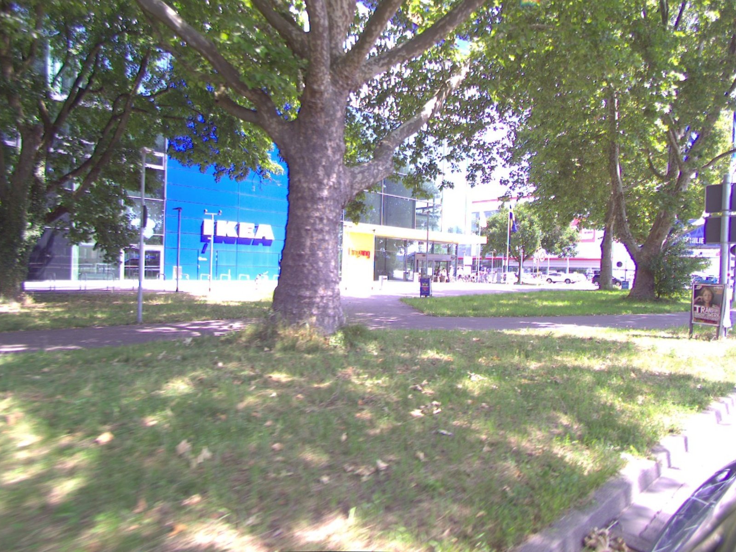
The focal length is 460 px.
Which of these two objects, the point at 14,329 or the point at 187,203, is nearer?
the point at 14,329

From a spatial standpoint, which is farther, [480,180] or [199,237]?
[199,237]

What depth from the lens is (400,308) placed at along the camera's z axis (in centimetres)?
1733

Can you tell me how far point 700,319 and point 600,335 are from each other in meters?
2.45

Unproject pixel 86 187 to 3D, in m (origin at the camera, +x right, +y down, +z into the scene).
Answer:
(-12.12, -3.64, 18.82)

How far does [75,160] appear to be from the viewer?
19122mm

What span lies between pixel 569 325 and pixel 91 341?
1134cm

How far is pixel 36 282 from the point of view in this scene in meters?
23.7

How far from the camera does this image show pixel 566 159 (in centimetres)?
2106

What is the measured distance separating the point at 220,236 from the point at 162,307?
17.6 metres

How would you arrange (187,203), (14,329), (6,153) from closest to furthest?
(14,329), (6,153), (187,203)

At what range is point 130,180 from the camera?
1825 centimetres

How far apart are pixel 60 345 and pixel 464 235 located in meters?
45.1

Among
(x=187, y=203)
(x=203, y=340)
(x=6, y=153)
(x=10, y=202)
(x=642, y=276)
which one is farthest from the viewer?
(x=187, y=203)

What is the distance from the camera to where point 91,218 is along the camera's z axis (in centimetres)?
1608

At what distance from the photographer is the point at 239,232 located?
33.0 meters

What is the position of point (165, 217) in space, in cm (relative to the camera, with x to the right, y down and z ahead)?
(-1340, -371, 2933)

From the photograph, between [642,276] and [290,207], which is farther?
[642,276]

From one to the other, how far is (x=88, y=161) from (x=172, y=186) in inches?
468

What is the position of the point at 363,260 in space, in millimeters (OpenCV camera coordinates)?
(-510, -1373, 42685)

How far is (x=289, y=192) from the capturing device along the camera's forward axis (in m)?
7.63

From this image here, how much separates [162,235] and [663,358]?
28.6 m

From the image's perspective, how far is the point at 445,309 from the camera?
16397mm
